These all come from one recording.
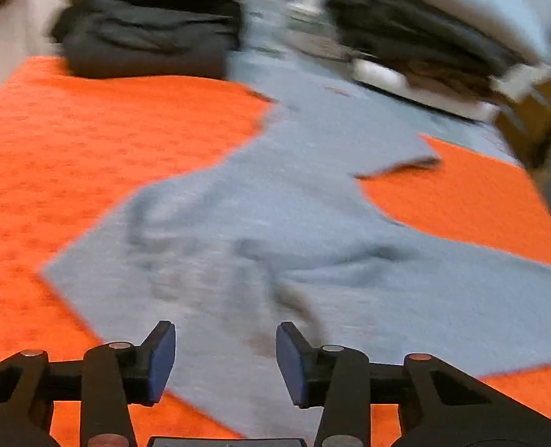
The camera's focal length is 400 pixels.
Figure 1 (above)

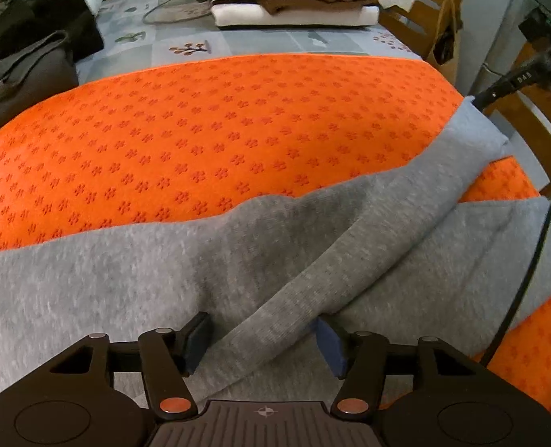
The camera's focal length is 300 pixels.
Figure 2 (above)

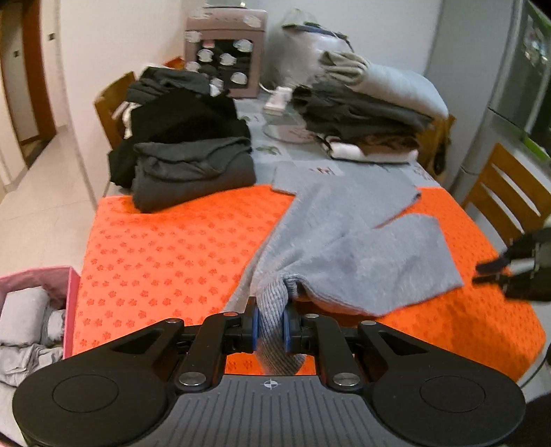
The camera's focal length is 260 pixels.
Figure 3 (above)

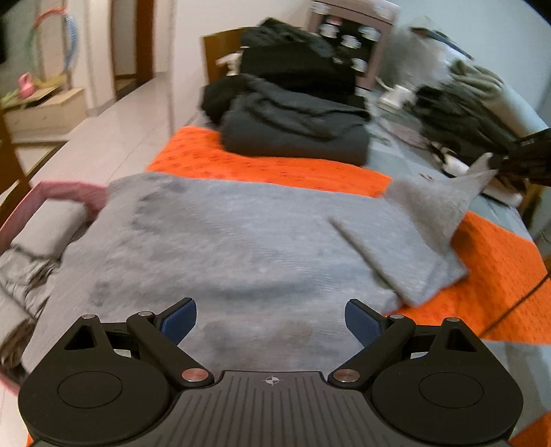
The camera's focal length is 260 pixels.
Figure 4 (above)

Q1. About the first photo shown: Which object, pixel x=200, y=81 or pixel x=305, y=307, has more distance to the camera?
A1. Pixel x=200, y=81 is the farther one.

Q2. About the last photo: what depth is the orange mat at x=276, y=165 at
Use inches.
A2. The camera is 12.8 inches from the orange mat at x=276, y=165.

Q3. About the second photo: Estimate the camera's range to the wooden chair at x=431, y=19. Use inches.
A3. About 27.9 inches from the camera.

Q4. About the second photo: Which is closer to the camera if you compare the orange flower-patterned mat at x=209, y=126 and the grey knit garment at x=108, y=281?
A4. The nearer one is the grey knit garment.

